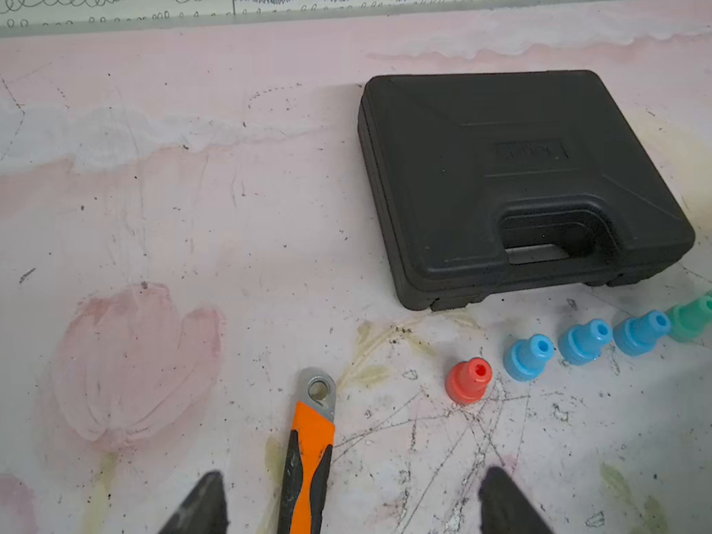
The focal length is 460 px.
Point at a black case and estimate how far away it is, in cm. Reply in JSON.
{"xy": [509, 176], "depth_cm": 35.4}
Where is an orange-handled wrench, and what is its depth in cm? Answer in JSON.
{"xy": [305, 513], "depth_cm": 27.2}
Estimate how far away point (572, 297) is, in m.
0.386
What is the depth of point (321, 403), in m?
0.307
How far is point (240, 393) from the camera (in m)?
0.314
